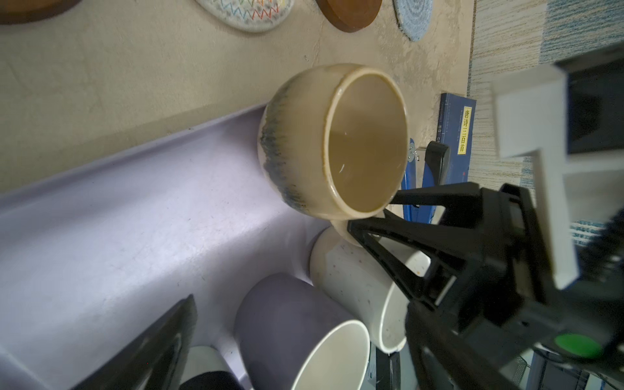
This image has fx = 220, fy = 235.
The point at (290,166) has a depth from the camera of 12.1 cm.
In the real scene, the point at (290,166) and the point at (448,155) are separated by 28.3 cm, point to point.
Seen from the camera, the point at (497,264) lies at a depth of 11.4 cm.
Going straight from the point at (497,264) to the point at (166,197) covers 19.9 cm.
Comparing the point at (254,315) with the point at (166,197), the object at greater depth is the point at (254,315).
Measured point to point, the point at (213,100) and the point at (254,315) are 15.7 cm apart.
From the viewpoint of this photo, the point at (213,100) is 15.7 cm away.
